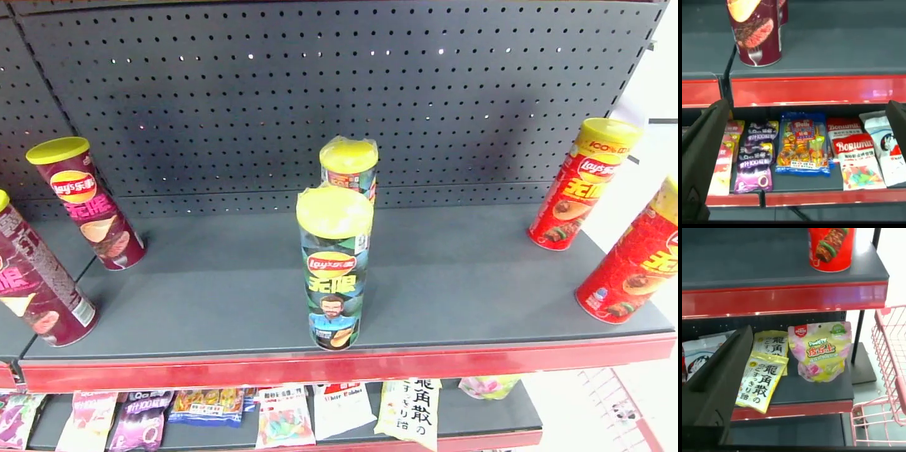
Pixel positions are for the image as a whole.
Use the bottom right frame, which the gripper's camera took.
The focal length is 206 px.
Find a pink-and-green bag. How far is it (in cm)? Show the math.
Pixel: (824, 352)
Edges: (793, 355), (850, 350)
Size in pixels = sqrt((850 - 793)^2 + (355 - 350)^2) = 57 px
Actual size ≈ 15.7 cm
Distance = focal length * actual size / size in pixels = 206 * 15.7 / 57 = 56.7 cm
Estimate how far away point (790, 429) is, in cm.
91.7
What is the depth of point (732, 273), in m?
0.30
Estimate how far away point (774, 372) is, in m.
0.64
